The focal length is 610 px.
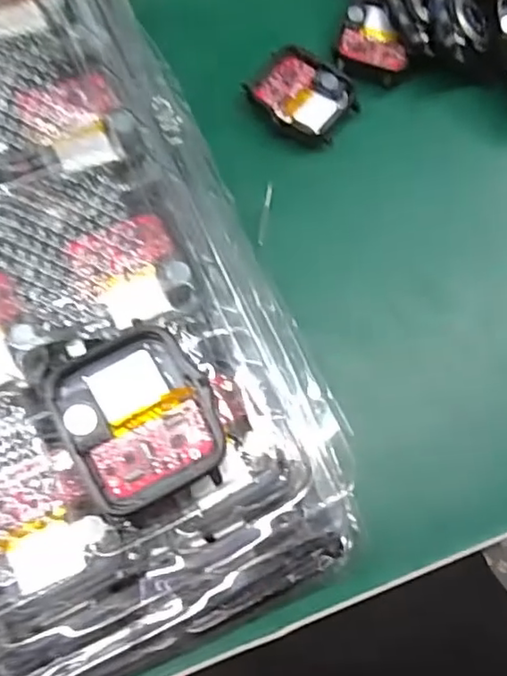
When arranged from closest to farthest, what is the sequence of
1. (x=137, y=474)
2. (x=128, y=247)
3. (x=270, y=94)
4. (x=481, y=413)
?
1. (x=137, y=474)
2. (x=128, y=247)
3. (x=481, y=413)
4. (x=270, y=94)

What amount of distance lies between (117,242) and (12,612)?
105 mm

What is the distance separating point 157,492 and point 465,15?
253 millimetres

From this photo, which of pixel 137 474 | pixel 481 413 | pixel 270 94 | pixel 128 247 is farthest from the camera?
pixel 270 94

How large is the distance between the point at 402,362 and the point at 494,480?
0.062m

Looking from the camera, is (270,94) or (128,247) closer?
(128,247)

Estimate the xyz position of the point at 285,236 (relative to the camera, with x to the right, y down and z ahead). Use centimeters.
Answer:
(1.4, -4.4, 26.7)

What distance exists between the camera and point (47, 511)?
0.164m

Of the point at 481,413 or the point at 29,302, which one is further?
the point at 481,413

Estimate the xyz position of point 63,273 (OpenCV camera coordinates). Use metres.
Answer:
(-0.054, -0.018, 0.177)

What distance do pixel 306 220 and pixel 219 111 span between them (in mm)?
65

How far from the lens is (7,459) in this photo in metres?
0.165

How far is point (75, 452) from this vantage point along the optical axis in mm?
157

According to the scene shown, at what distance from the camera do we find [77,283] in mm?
177

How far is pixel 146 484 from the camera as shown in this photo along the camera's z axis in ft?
0.518

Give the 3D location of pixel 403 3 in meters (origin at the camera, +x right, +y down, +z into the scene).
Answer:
(0.069, -0.153, 0.288)

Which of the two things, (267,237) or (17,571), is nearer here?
(17,571)

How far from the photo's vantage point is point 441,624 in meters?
0.329

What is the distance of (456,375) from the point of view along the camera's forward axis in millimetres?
261

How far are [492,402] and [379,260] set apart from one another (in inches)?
3.04

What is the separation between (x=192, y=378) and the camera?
16.1 centimetres

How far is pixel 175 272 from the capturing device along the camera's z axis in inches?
7.30

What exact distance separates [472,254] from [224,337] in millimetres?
147
